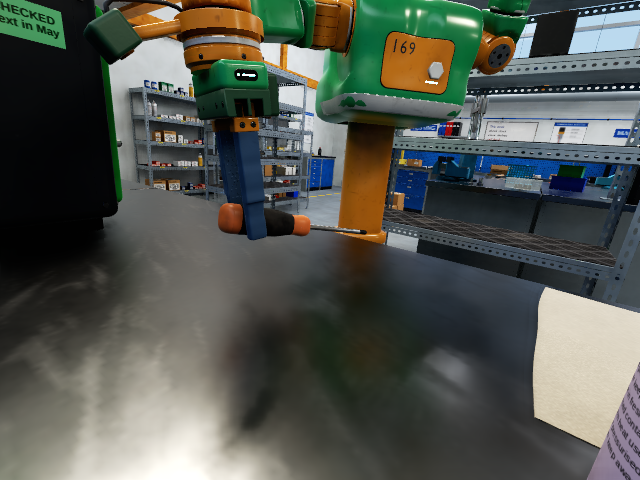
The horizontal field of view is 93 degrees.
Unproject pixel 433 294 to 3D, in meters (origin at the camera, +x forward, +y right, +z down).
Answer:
(0.345, 0.130, 0.062)

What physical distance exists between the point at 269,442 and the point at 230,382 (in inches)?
1.99

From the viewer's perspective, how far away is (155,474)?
0.14 metres

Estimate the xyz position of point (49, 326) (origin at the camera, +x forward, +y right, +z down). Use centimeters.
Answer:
(23.5, -21.0, 6.7)

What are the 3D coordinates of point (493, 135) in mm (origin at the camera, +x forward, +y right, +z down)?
(6999, 4014, -2418)

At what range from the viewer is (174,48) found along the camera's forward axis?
5033 mm

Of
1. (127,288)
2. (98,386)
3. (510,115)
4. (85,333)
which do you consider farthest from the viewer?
(510,115)

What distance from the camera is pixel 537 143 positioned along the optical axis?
1250 millimetres

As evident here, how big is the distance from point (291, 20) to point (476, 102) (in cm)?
243.1

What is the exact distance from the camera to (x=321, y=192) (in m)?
7.84

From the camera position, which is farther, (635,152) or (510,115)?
(510,115)

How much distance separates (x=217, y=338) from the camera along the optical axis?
23.7 centimetres

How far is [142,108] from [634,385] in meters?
5.98

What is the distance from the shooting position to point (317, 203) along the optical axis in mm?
6183

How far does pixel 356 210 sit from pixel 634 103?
26.018 feet

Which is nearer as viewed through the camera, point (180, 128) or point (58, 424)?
point (58, 424)

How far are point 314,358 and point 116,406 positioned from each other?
0.403 feet

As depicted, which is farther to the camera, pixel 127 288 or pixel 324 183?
pixel 324 183

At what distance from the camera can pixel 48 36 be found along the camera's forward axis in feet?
1.21

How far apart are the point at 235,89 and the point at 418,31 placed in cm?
47.0

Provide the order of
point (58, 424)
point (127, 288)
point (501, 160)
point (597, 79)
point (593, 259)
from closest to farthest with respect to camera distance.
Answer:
point (58, 424)
point (127, 288)
point (593, 259)
point (597, 79)
point (501, 160)

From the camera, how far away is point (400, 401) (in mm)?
191

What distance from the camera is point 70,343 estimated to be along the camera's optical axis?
0.716 feet
